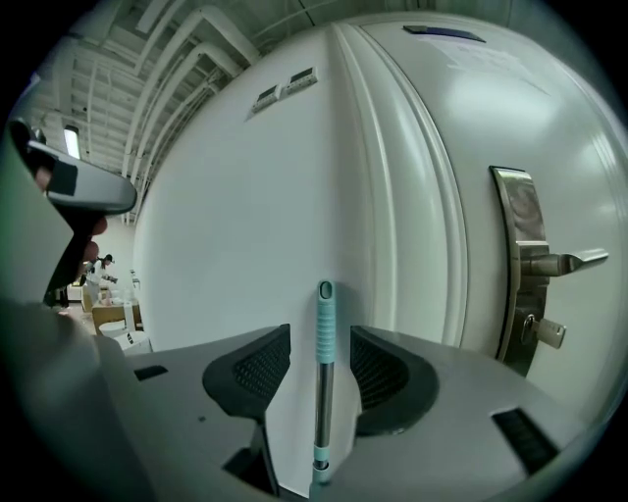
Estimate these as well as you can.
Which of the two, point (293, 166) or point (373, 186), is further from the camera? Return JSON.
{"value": "point (293, 166)"}
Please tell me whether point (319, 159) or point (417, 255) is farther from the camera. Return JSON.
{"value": "point (319, 159)"}
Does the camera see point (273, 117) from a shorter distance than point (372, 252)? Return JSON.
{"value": false}
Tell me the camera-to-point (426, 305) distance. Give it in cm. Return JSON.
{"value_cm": 12.7}
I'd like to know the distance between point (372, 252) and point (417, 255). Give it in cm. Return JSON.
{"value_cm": 4.9}
